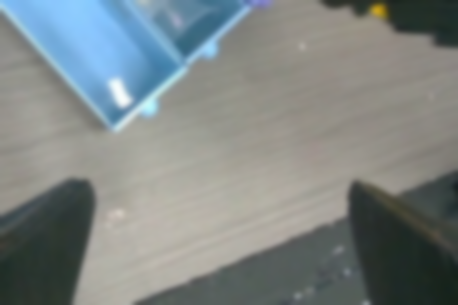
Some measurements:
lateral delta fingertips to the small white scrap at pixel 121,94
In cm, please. left: 9.2
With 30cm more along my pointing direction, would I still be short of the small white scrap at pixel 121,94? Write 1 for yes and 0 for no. 0
